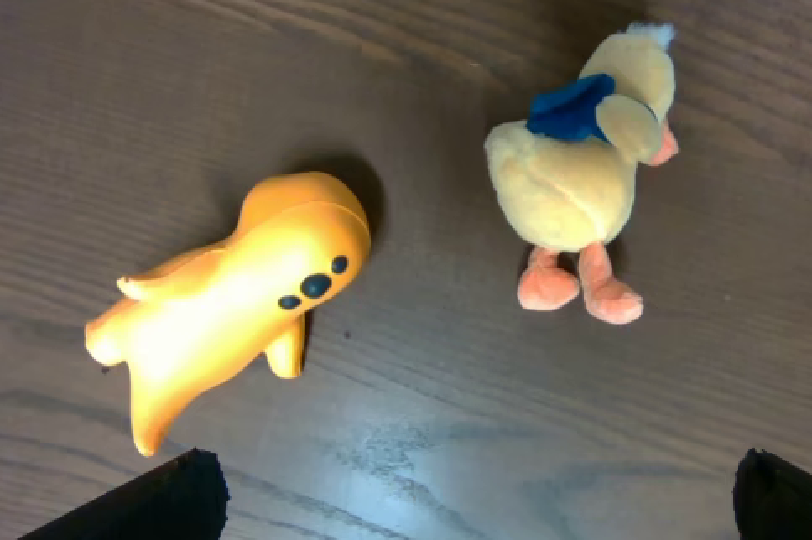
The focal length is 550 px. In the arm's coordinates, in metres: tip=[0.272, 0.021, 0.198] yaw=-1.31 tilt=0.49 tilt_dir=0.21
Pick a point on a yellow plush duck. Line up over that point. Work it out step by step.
Yellow plush duck: at (564, 155)
Going straight down, the gripper lands at: (461, 361)
Offset right in the image ≈ 0.045 m
Offset up in the image ≈ 0.099 m
Image right, in the arm's axes = (cos(yaw), sin(yaw)) = (cos(-1.31), sin(-1.31)) = (0.258, -0.966)
Image up, in the arm's axes = (-sin(yaw), cos(yaw)) = (0.966, 0.258)
Move = offset right · image right + offset up · image up = 0.045 · (0.258, -0.966) + 0.099 · (0.966, 0.258) = (0.107, -0.018) m
New position = tip + move = (0.272, 0.021) + (0.107, -0.018) = (0.379, 0.003) m
Distance to move = √(0.107² + (-0.018)²) = 0.109 m
Lined up to begin with (within 0.02 m)? 0.109 ≥ 0.02, so no
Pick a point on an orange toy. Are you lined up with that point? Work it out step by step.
Orange toy: at (207, 312)
Going straight down, the gripper lands at: (461, 361)
Offset right in the image ≈ -0.113 m
Offset up in the image ≈ 0.027 m
Image right, in the arm's axes = (cos(yaw), sin(yaw)) = (cos(-1.31), sin(-1.31)) = (0.258, -0.966)
Image up, in the arm's axes = (-sin(yaw), cos(yaw)) = (0.966, 0.258)
Move = offset right · image right + offset up · image up = -0.113 · (0.258, -0.966) + 0.027 · (0.966, 0.258) = (-0.003, 0.116) m
New position = tip + move = (0.272, 0.021) + (-0.003, 0.116) = (0.269, 0.137) m
Distance to move = √((-0.003)² + 0.116²) = 0.116 m
Lined up (within 0.02 m)? 0.116 ≥ 0.02, so no
